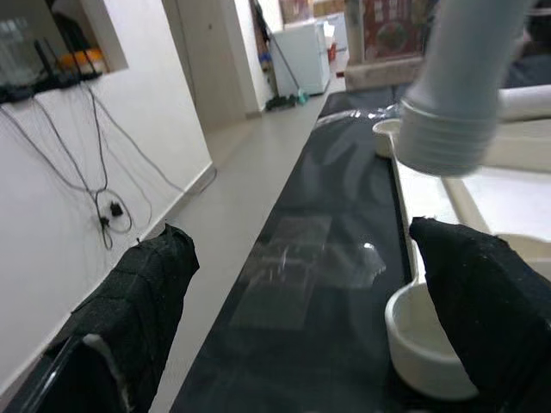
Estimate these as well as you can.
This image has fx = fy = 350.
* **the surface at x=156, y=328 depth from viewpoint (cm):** 7.5
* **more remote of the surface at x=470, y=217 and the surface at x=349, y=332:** surface at x=470, y=217
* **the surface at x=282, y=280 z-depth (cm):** 27.8
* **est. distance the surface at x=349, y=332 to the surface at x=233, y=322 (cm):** 8.2
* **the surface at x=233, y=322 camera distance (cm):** 24.9
